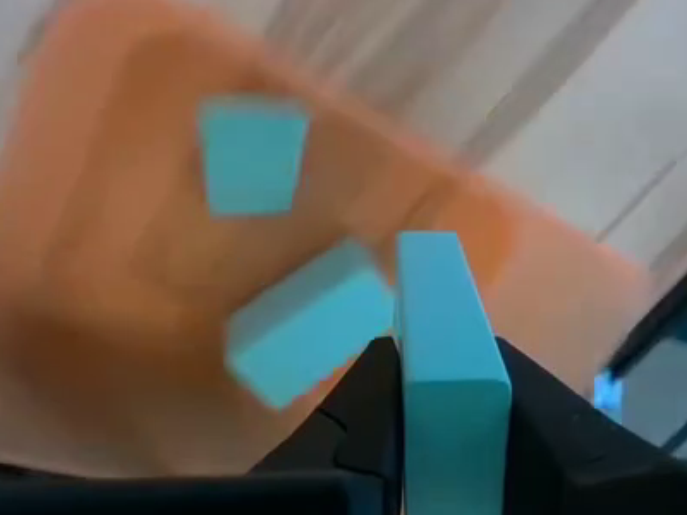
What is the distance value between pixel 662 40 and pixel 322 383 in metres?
0.194

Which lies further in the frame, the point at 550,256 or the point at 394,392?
the point at 550,256

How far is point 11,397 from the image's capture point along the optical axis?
0.530ft

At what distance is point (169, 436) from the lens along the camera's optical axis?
185 millimetres

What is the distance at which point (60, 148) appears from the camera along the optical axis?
190 millimetres

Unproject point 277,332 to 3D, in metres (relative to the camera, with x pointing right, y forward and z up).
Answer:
(-0.022, 0.191, -0.025)

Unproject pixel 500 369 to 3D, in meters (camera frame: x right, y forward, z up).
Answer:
(0.022, 0.076, -0.016)

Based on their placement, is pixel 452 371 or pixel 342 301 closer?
pixel 452 371

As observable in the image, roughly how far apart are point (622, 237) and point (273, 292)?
16.7 cm

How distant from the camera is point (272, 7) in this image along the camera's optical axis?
7.30 inches

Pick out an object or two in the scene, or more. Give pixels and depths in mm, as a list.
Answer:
- orange tray (50, 282): 206 mm
- light blue block (447, 368): 77 mm

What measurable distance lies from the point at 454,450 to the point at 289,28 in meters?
0.157

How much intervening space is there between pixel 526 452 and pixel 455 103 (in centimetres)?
16.8

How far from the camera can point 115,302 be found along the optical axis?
21.5 centimetres

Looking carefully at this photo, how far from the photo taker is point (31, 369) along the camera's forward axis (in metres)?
0.178

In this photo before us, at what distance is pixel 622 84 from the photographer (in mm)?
224

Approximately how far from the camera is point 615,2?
0.209 m

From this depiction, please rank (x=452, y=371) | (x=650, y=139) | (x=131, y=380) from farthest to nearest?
(x=650, y=139)
(x=131, y=380)
(x=452, y=371)
